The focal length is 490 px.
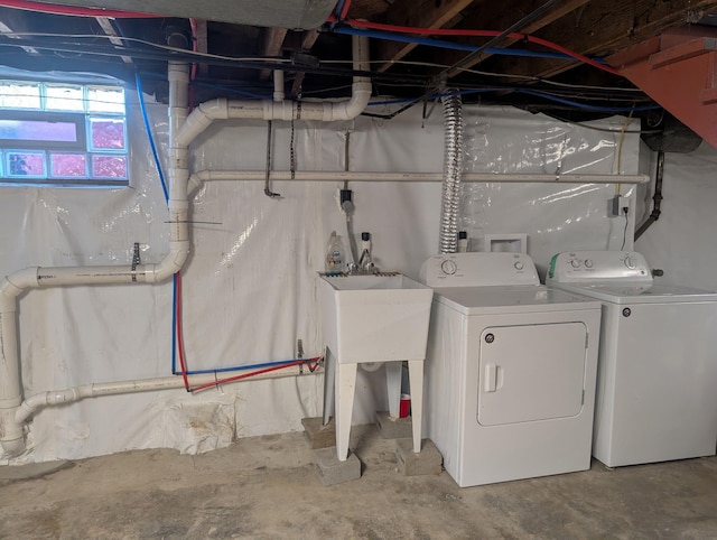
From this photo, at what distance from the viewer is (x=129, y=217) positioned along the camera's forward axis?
259cm

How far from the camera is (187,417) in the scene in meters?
2.70

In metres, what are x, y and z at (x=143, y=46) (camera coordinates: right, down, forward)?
(-0.94, -0.98, 2.15)

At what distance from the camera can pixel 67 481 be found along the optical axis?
7.80ft

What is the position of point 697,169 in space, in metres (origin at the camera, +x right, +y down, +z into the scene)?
(2.51, -0.74, 3.62)

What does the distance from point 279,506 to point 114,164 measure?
1994mm

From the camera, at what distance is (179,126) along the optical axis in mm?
2412

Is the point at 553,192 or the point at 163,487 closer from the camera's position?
the point at 163,487

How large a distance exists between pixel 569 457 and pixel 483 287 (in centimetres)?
96

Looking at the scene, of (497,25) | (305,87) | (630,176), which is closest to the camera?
(497,25)

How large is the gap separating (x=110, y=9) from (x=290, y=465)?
2.13 metres

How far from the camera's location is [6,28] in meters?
1.86

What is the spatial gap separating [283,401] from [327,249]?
94cm

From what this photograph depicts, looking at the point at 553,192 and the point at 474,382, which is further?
the point at 553,192

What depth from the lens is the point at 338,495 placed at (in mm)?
2262

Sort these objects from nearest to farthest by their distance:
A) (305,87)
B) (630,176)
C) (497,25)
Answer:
1. (497,25)
2. (305,87)
3. (630,176)

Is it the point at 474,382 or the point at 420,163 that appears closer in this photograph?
the point at 474,382

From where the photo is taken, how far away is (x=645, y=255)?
3.64m

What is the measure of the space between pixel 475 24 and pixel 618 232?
1884mm

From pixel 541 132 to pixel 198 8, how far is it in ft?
7.86

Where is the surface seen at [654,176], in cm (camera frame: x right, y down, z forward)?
(217, -69, 358)

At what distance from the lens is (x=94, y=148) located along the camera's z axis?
8.75 feet

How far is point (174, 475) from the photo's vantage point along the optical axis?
7.99 feet
